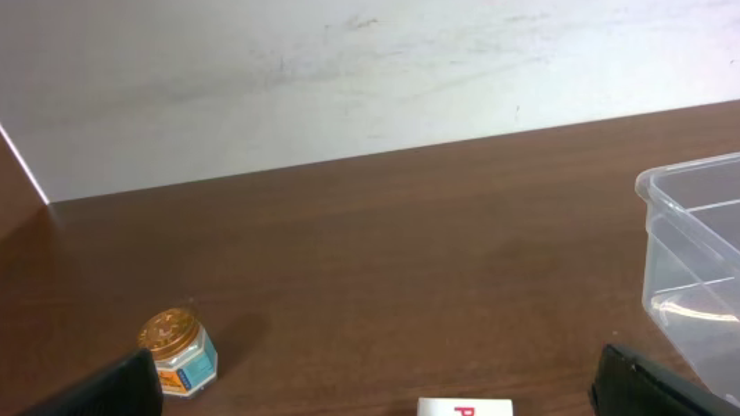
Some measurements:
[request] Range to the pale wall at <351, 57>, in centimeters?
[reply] 56.6 centimeters
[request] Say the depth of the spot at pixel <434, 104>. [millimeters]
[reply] 593 millimeters
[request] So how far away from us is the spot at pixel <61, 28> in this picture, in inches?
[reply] 22.1 inches
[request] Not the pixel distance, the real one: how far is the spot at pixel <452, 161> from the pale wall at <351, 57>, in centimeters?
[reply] 18.2 centimeters
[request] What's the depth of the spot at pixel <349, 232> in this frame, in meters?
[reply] 0.462 meters
